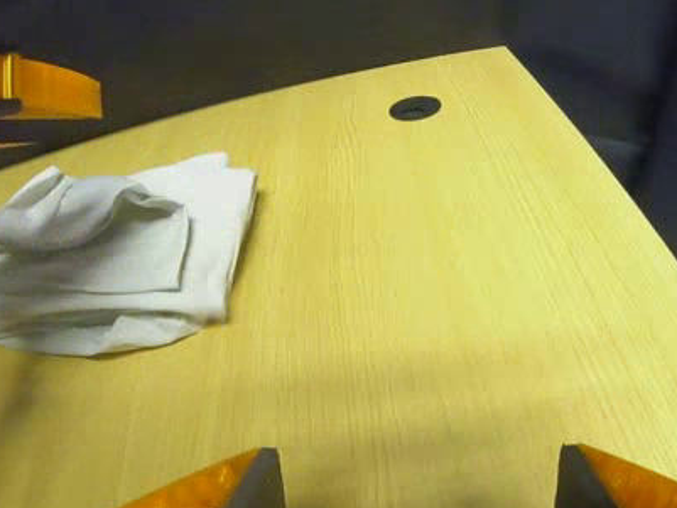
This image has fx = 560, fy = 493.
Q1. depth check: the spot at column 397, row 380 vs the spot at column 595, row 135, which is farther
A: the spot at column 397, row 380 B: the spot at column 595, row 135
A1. B

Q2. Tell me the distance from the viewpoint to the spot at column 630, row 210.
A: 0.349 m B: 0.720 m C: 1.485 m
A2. A

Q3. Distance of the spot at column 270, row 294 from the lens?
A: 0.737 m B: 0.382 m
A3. B

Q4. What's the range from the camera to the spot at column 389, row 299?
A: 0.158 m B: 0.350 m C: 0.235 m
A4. B

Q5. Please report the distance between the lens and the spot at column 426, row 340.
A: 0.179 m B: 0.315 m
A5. B

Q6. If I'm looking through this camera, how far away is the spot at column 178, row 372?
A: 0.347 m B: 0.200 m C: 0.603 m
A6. A

